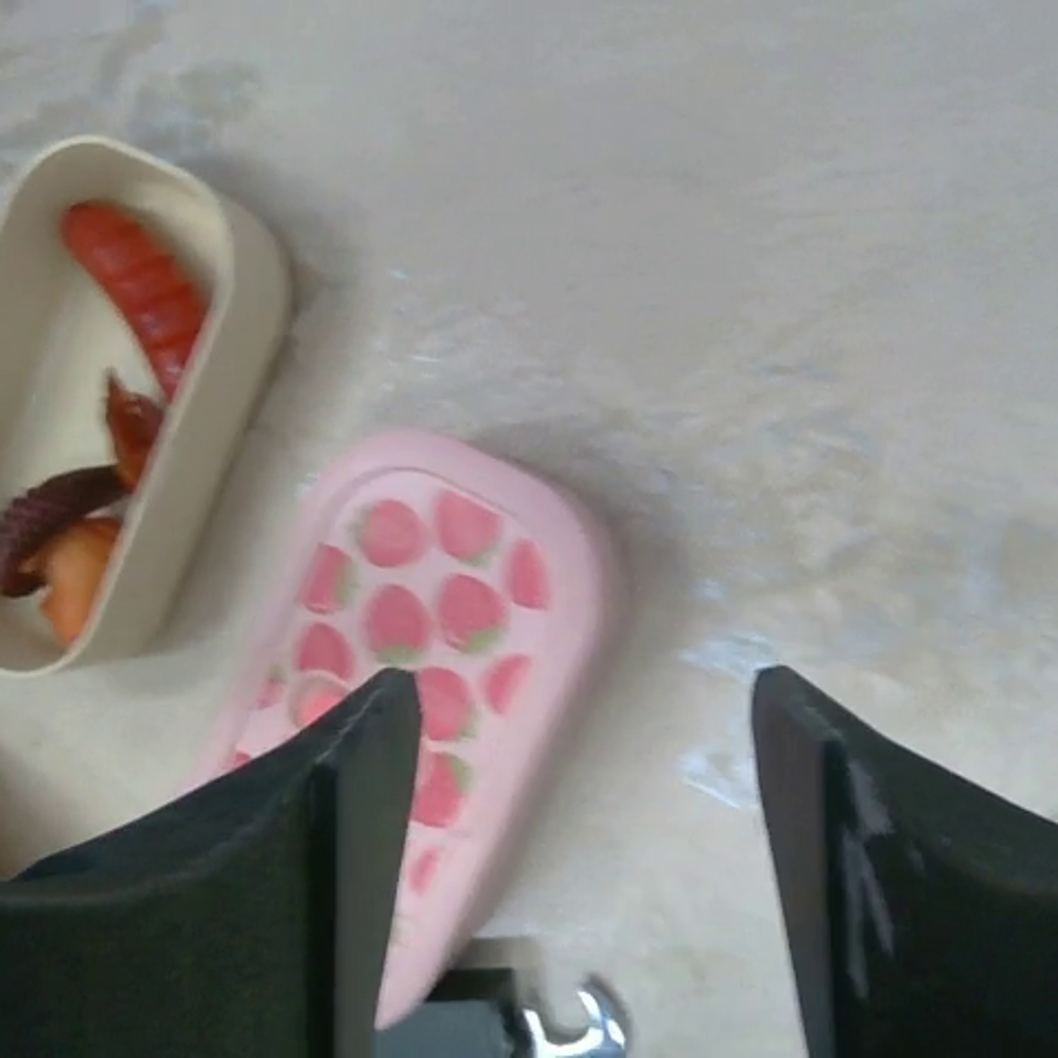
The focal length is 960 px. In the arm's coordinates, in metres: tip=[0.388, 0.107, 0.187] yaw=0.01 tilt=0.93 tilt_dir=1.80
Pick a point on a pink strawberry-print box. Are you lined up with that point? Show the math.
Pink strawberry-print box: at (448, 583)
Going straight down, the gripper lands at: (742, 665)
Gap right in the image ≈ -0.080 m
Gap up in the image ≈ 0.026 m
Image right, in the arm's axes = (cos(yaw), sin(yaw)) = (cos(0.01), sin(0.01)) = (1.000, 0.010)
Image up, in the arm's axes = (-sin(yaw), cos(yaw)) = (-0.010, 1.000)
Move = gap right × image right + gap up × image up = -0.080 × (1.000, 0.010) + 0.026 × (-0.010, 1.000) = (-0.080, 0.025) m
Target = tip + move = (0.388, 0.107) + (-0.080, 0.025) = (0.308, 0.132) m
Distance to move = √((-0.080)² + 0.025²) = 0.084 m
Lined up (within 0.02 m)? 0.084 ≥ 0.02, so no
